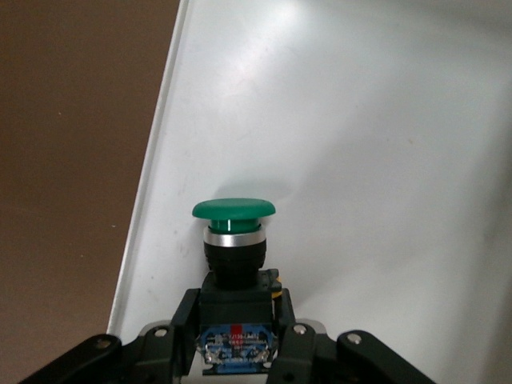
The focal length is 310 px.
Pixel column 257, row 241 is 3 centimeters above the table.
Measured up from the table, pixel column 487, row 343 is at 0 centimeters.
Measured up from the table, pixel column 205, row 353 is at 4 centimeters.
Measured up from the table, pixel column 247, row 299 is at 4 centimeters.
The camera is 17 centimeters above the table.
